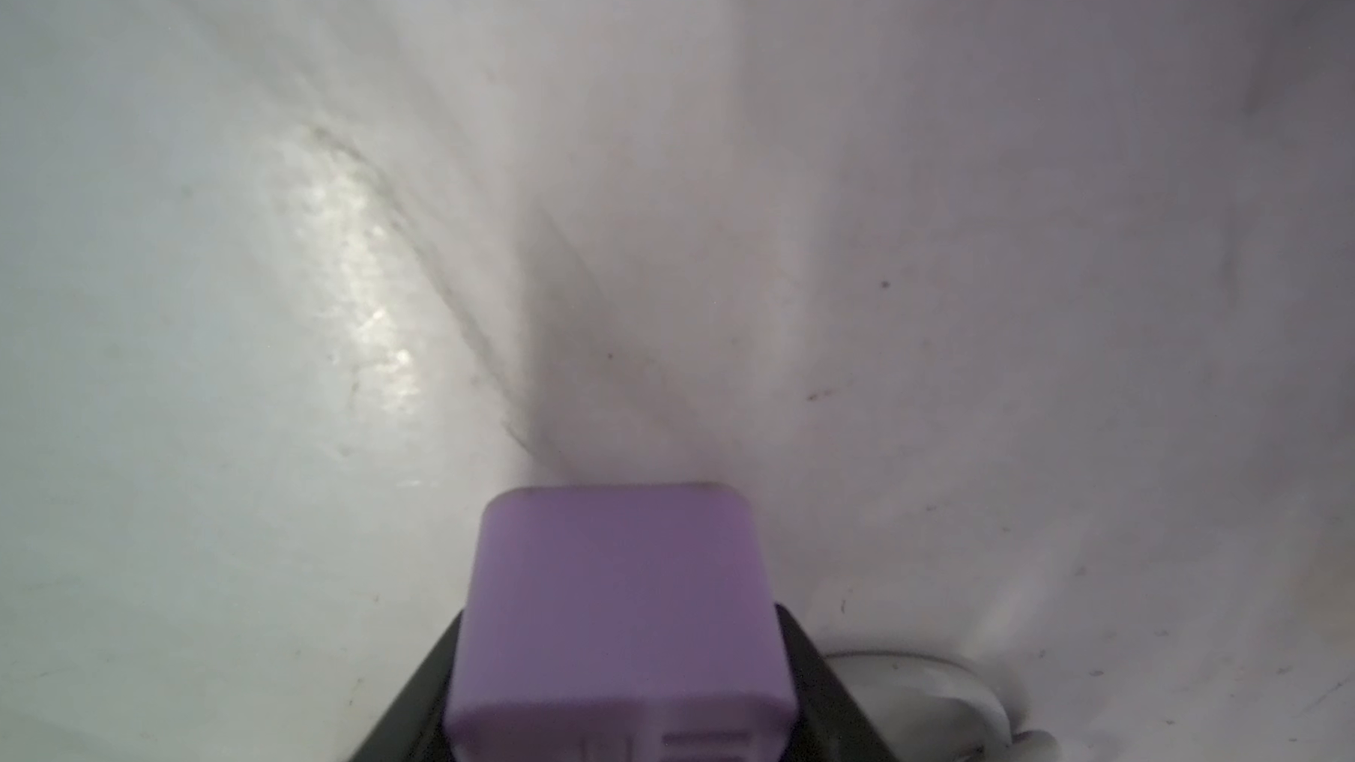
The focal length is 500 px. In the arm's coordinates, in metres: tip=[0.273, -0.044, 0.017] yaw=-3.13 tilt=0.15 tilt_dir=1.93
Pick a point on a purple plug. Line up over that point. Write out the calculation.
Purple plug: at (609, 574)
Spot straight below the gripper: (628, 606)
Error right in the image ≈ -0.003 m
Error up in the image ≈ 0.029 m
Image right, in the arm's axes = (cos(yaw), sin(yaw)) = (cos(-3.13), sin(-3.13)) = (-1.000, -0.012)
Image up, in the arm's axes = (-sin(yaw), cos(yaw)) = (0.012, -1.000)
Move = error right × image right + error up × image up = -0.003 × (-1.000, -0.012) + 0.029 × (0.012, -1.000) = (0.003, -0.029) m
Goal = tip + move = (0.273, -0.044) + (0.003, -0.029) = (0.276, -0.073) m
Length of the move = √(0.003² + (-0.029)²) = 0.029 m
Lined up before the move (within 0.02 m)? 0.029 ≥ 0.02, so no
